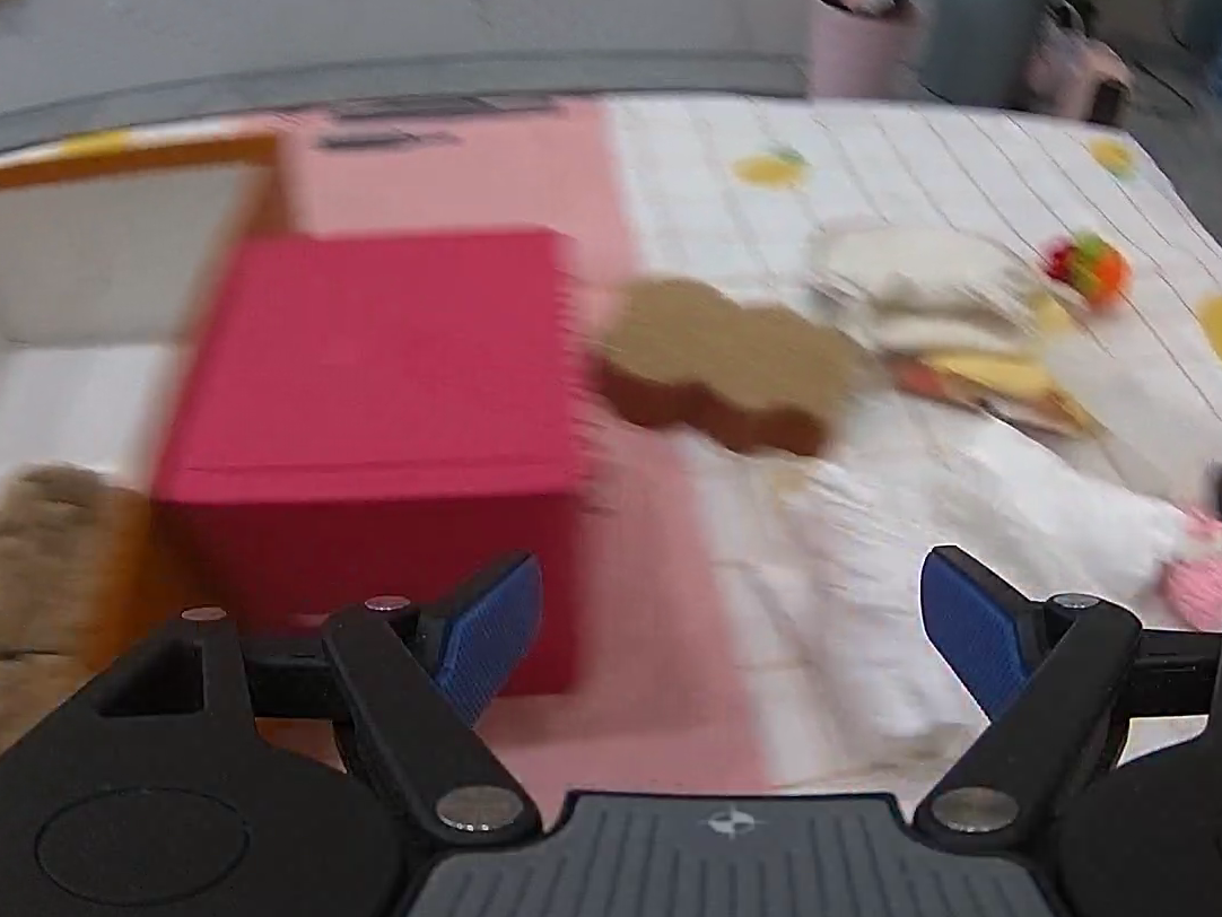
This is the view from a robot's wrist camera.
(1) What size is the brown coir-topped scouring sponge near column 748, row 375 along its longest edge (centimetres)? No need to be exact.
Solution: Around 11 centimetres long.
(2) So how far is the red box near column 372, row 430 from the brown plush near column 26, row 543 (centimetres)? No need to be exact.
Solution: The distance is about 15 centimetres.
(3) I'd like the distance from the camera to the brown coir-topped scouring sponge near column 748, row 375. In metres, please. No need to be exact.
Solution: The depth is 0.37 metres.
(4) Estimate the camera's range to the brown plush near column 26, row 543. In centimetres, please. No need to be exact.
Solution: Roughly 21 centimetres.
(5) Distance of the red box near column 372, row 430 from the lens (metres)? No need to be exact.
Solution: About 0.20 metres.
